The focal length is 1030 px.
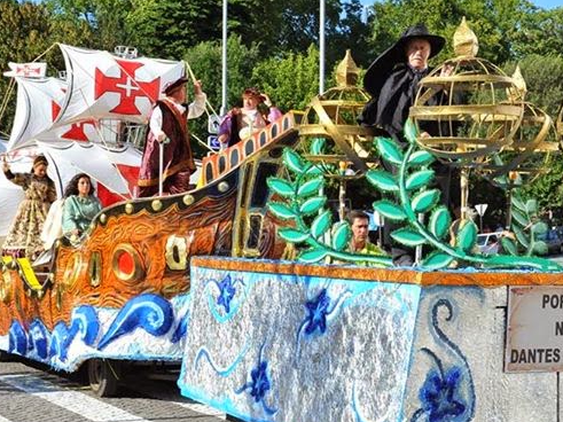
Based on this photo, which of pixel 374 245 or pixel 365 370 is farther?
pixel 374 245

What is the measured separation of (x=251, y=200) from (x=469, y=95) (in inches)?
131

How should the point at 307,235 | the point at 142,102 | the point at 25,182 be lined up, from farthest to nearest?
the point at 142,102 → the point at 25,182 → the point at 307,235

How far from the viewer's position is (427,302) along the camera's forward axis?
14.0 feet

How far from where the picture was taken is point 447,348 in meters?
4.34

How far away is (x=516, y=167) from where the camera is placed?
567 cm

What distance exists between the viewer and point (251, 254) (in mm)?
8895

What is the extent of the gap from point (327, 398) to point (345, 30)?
187 ft

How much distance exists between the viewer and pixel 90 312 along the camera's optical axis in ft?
30.4

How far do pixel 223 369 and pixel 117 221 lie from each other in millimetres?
2843

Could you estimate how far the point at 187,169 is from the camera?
9.49m

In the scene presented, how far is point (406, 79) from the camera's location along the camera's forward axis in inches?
227

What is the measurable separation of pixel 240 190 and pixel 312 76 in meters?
29.6

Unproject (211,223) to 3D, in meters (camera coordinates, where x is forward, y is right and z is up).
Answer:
(8.79, -0.60, -0.10)

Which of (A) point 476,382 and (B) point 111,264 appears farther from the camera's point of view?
(B) point 111,264

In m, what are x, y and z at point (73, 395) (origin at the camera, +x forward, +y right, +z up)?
(9.97, -2.02, -1.79)

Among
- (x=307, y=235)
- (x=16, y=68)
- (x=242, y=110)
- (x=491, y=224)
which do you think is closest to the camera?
(x=307, y=235)

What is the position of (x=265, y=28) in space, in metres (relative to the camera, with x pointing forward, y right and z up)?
(51.24, -0.80, 9.16)

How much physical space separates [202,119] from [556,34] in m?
34.0

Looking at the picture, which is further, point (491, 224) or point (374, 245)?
point (491, 224)

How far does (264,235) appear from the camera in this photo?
9.01 meters

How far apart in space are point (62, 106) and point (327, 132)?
44.7 ft

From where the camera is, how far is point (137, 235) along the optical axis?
8.86 meters
